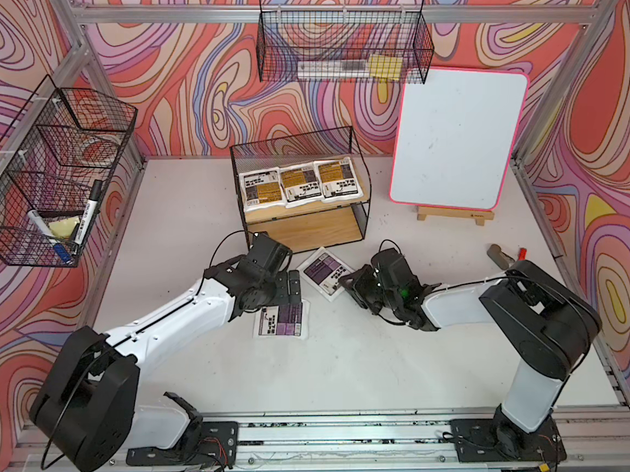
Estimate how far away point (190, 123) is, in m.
1.169
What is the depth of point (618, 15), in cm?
87.9
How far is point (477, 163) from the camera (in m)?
1.010
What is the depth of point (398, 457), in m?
0.741
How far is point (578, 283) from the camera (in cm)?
101.0
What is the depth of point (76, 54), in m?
0.935
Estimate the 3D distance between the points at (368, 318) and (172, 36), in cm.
81.5
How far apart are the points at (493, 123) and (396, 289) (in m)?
0.486
